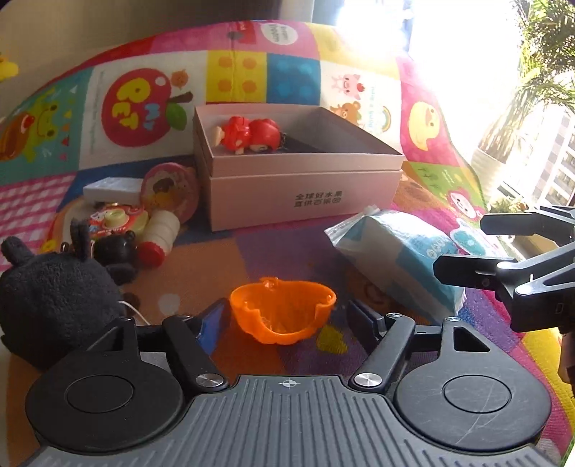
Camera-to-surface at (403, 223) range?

I'd estimate 19.5 cm.

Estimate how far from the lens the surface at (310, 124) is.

39.5 cm.

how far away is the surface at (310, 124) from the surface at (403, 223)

Straight line: 26.7 cm.

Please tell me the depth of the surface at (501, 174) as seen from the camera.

It's roughly 125.6 cm from the lens.

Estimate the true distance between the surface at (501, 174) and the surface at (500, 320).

Roughly 164.0 cm.

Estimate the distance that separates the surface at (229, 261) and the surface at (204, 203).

It's about 6.6 cm.

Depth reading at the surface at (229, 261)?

It's 20.5 cm away.

